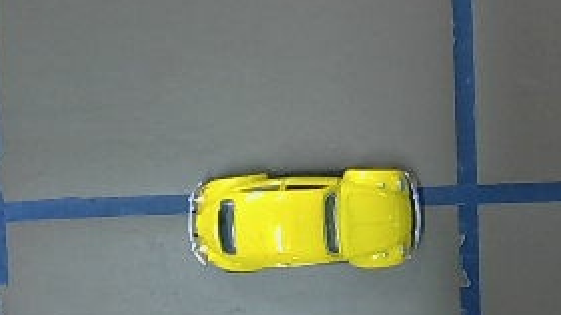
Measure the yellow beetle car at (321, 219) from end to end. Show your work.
Physical span ≈ 11.4 cm
Endpoints: (190, 222), (421, 218)
Apparent span = √((421 − 190)² + (222 − 218)²) = 231 px
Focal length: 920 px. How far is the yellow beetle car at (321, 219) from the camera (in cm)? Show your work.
Distance = focal length × physical span / apparent span = 920 × 11.4 / 231 = 45.4 cm
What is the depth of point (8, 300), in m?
0.476
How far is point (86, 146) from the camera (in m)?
0.471
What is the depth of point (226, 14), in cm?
46.5
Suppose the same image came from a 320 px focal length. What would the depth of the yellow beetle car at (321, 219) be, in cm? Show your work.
Distance = focal length × physical span / apparent span = 320 × 11.4 / 231 = 15.8 cm
